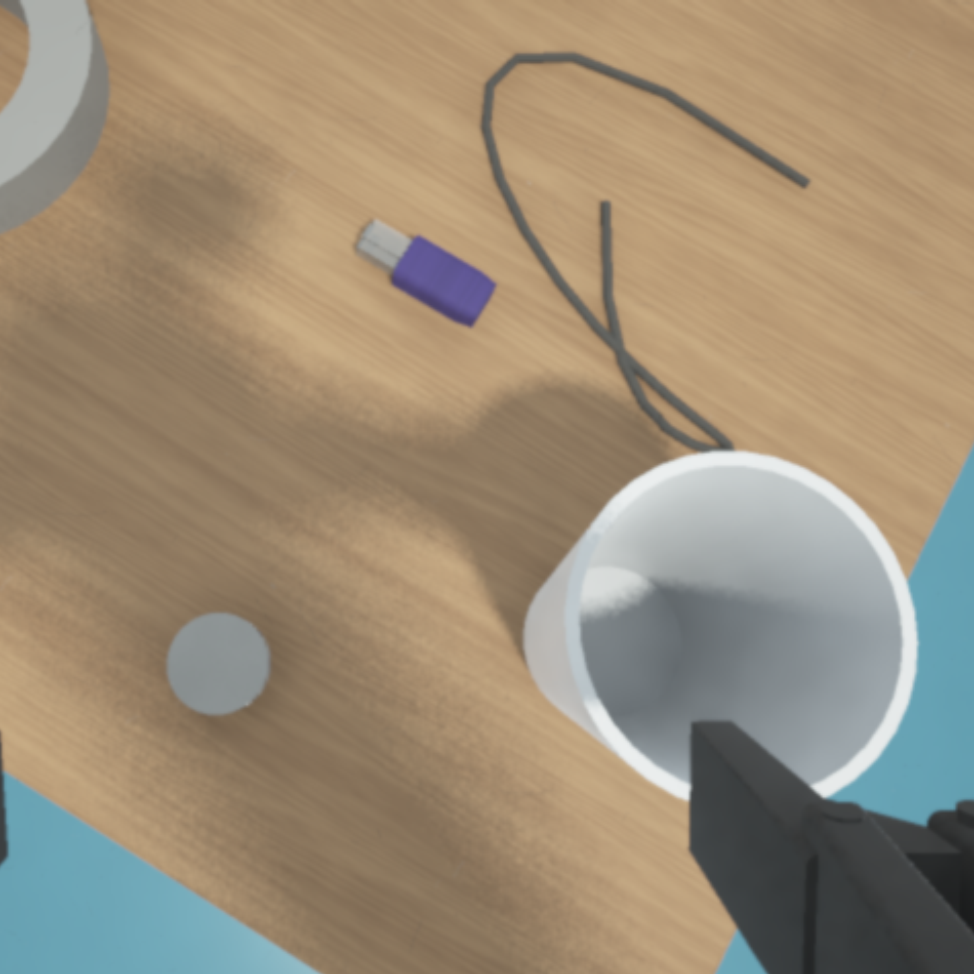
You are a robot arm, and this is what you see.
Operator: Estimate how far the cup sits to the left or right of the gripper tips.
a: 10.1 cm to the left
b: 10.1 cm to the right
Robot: b
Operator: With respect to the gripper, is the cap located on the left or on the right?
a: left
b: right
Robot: a
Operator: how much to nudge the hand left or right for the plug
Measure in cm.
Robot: 1.6 cm to the right.
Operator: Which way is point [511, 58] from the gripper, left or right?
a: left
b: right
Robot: b
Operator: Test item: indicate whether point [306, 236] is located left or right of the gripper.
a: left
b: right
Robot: a
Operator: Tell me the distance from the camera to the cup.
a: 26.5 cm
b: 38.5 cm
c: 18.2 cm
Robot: a
